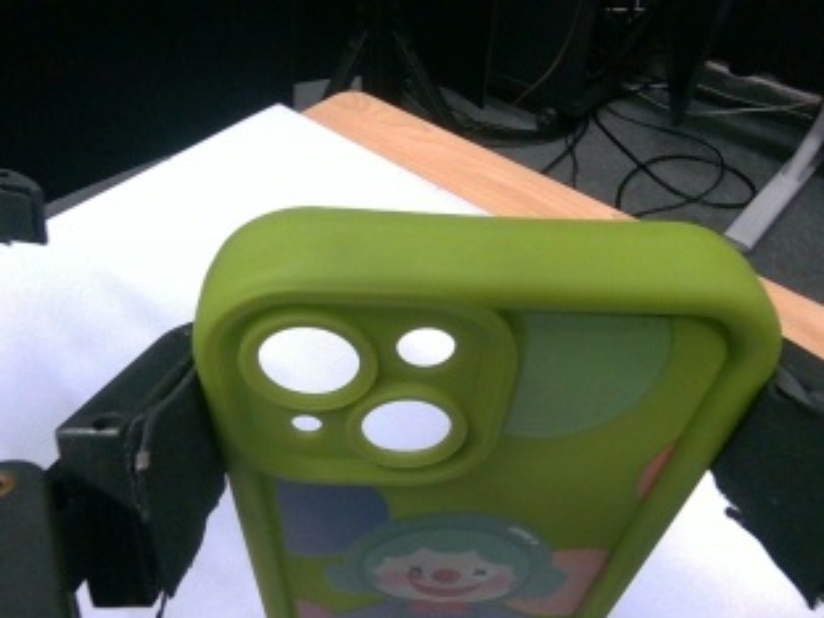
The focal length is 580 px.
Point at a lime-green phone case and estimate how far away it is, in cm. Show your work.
Location: (481, 376)
Opposite edges: (215, 421), (735, 421)
Apparent size = 735 - 215 = 520 px
Physical size ≈ 7.1 cm
Distance = focal length * physical size / apparent size = 580 * 7.1 / 520 = 7.9 cm
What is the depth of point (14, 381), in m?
0.339
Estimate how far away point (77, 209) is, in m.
0.441
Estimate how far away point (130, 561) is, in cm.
6.6
